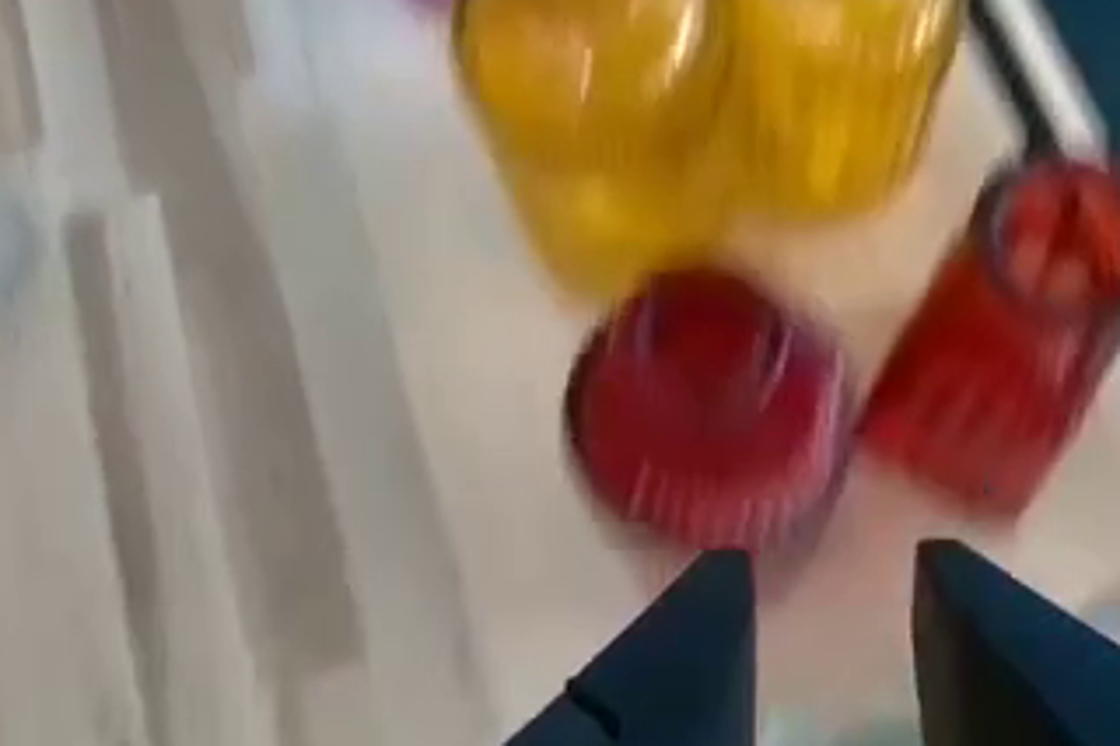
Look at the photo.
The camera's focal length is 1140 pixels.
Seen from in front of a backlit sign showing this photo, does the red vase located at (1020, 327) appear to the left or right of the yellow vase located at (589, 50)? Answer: right
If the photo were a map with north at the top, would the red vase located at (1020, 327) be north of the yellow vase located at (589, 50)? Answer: no
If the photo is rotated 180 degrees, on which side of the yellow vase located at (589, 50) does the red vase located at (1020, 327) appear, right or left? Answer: left
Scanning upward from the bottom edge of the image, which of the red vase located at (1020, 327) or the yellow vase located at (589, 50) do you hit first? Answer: the red vase
